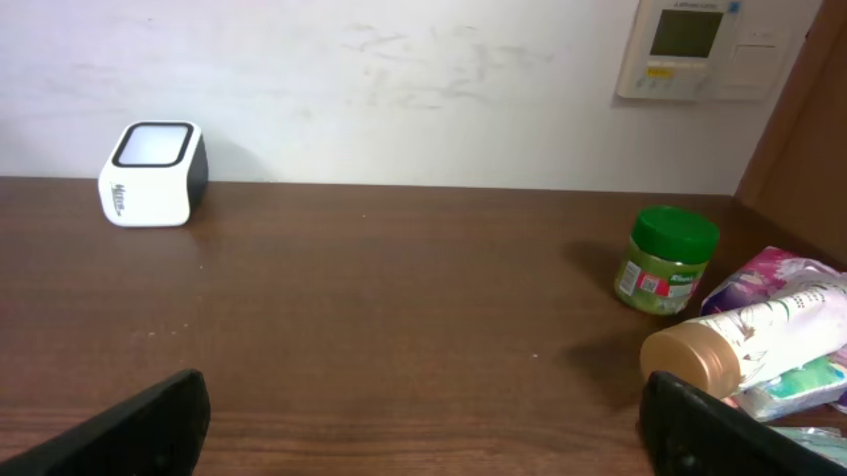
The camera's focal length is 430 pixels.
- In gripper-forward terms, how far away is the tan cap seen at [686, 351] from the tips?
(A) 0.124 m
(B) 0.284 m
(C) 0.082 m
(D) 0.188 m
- A
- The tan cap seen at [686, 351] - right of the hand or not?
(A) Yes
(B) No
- A
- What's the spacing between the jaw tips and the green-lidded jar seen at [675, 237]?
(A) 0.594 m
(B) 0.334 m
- B
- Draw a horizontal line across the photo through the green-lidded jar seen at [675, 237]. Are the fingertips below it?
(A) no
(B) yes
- B
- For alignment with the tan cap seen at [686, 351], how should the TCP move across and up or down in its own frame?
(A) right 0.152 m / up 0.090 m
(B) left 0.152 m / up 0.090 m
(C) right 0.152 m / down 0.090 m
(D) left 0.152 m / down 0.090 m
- C
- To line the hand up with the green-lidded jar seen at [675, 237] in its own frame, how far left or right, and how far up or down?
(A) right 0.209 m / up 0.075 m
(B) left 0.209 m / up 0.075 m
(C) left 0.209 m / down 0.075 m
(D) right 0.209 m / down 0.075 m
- D
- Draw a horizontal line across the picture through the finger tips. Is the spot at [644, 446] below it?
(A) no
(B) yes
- B
